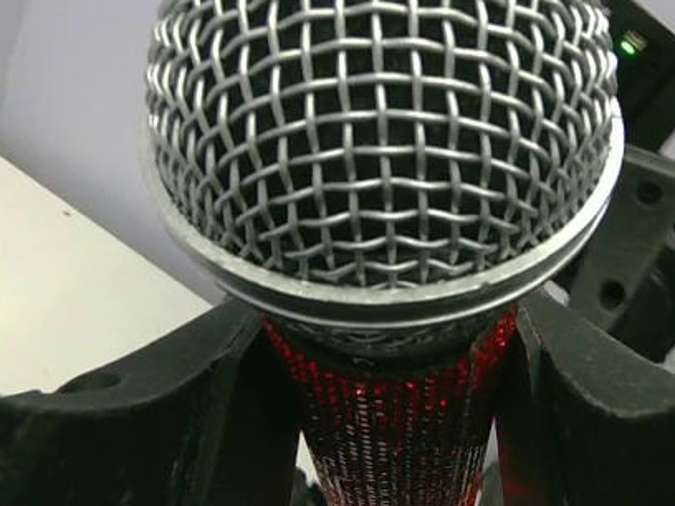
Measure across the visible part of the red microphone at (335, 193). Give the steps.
Real size ≈ 4.8 cm
Edges: (148, 119), (547, 278)
Size in the image = √((547 − 148)² + (278 − 119)²) = 430 px
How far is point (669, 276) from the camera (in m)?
0.28
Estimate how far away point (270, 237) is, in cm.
6.6
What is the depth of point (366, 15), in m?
0.06
